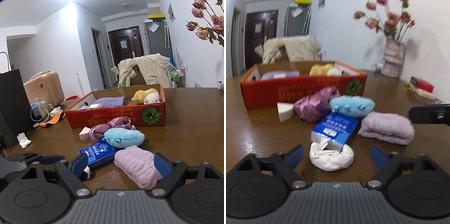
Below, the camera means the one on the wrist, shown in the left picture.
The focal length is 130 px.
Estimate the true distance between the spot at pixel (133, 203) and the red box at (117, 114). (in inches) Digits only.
13.0

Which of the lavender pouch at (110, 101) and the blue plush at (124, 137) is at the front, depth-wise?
blue plush

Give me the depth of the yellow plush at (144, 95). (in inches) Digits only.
19.1

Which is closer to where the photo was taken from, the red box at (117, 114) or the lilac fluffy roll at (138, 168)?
lilac fluffy roll

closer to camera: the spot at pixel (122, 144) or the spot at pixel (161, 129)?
spot at pixel (122, 144)

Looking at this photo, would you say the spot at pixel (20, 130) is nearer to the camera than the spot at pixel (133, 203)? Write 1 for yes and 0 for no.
0

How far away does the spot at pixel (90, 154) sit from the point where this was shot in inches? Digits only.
10.3

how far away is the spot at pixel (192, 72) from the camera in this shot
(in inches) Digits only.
54.0

